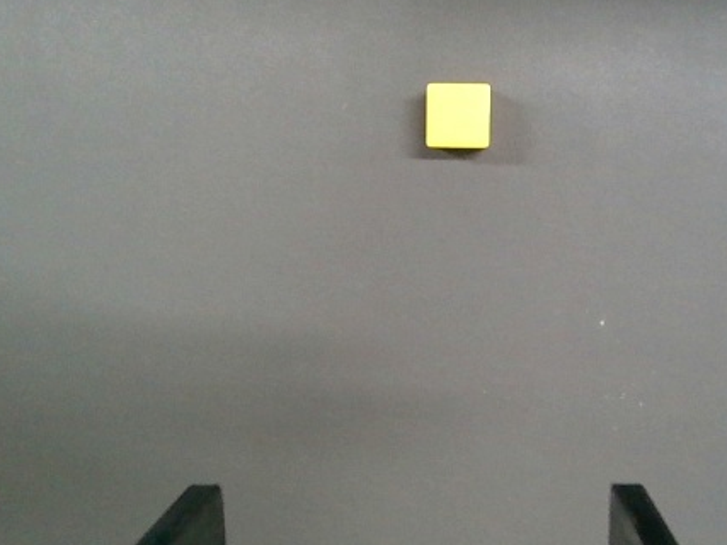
Can you tell whether the yellow block is broader than 10 centimetres? Format: JSON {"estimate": false}
